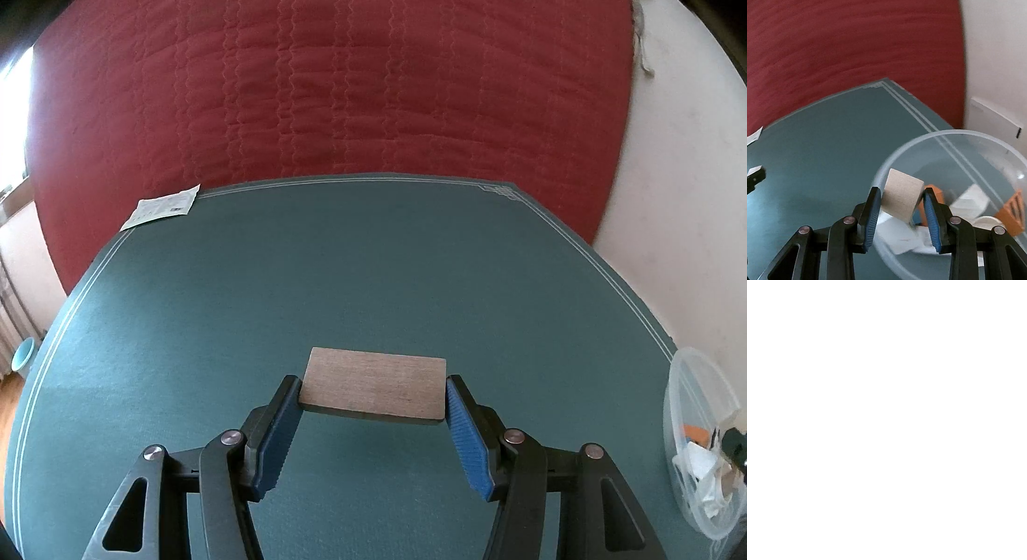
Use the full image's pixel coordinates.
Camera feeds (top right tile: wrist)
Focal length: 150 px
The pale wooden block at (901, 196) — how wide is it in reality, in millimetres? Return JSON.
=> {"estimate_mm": 30}
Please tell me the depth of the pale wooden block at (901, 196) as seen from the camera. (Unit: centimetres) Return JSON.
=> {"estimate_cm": 11.5}
